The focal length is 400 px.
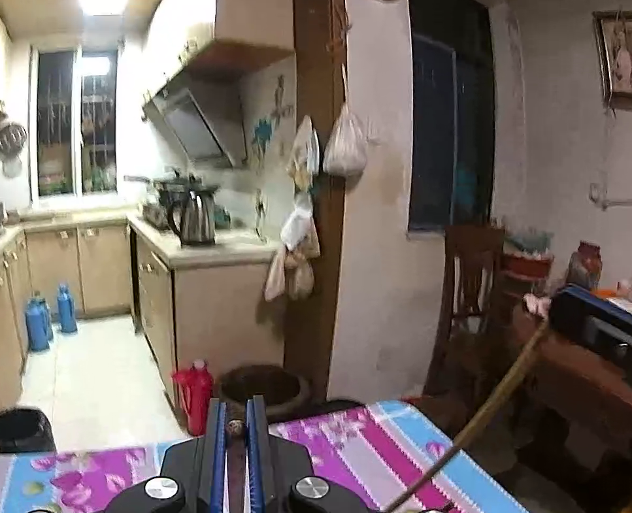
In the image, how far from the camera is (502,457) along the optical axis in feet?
5.07

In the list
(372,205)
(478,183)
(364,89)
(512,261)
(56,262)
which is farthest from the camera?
(56,262)

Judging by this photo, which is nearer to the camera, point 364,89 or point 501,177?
point 364,89

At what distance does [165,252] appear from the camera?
1.59m

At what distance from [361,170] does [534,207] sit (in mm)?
1271

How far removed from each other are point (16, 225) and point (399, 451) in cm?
292.4

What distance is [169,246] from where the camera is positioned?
5.495 feet

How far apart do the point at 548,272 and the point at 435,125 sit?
1.02 m

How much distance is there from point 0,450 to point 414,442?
4.328 feet

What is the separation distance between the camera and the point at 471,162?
2.11 m

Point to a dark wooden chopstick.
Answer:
(236, 502)

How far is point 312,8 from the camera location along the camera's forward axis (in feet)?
4.70

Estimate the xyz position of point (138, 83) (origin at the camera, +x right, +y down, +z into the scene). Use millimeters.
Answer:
(-1421, -1523, 2975)

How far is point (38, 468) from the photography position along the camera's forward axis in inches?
16.71

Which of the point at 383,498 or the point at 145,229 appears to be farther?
the point at 145,229

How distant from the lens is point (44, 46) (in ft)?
8.02

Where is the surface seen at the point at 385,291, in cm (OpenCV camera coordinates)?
(30.8, 14.5, 174.2)

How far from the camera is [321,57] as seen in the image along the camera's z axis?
144.7 centimetres
